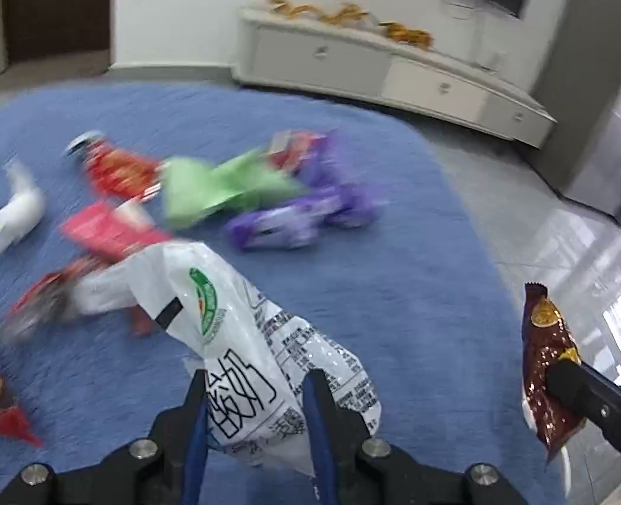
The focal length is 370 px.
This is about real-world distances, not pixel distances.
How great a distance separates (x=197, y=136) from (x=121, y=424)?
28.4cm

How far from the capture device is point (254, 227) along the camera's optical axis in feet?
0.781

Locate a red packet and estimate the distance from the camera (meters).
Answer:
(110, 234), 0.203 meters

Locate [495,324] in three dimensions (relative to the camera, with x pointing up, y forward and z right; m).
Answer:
(-0.054, 0.265, 0.152)

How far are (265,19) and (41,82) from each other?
1283mm

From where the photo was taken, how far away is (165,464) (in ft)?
0.220

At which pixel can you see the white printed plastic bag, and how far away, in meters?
(247,352), 0.100 meters

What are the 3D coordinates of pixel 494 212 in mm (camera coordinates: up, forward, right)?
(177, 1396, 776)

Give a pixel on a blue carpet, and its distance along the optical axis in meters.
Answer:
(384, 252), 0.288 meters

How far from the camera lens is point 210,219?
26.6 cm

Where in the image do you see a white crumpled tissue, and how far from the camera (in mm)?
(12,218), 186 mm

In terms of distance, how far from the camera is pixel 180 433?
78 millimetres

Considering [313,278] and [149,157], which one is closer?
[313,278]

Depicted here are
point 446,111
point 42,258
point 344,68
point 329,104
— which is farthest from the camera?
point 446,111

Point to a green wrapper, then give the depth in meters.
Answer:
(218, 186), 0.246 meters

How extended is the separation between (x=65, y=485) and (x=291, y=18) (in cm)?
164.6

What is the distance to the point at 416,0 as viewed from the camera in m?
1.459

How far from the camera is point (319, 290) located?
9.64 inches

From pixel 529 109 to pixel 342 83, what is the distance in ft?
3.692

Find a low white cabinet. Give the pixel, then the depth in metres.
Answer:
(384, 66), 1.458 metres

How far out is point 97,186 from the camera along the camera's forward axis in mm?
263

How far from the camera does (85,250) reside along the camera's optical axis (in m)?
0.219

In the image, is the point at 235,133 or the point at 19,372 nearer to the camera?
the point at 19,372
